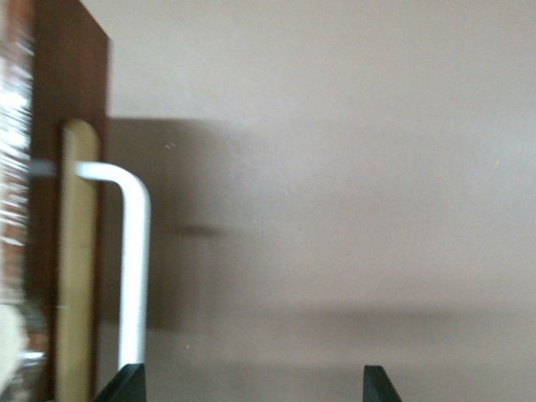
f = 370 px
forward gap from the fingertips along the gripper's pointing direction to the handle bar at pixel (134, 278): 2.8 cm
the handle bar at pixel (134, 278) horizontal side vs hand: left
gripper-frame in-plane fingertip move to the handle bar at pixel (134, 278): left: 6.4 cm / up: 3.7 cm
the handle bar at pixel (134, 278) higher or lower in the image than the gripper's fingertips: higher
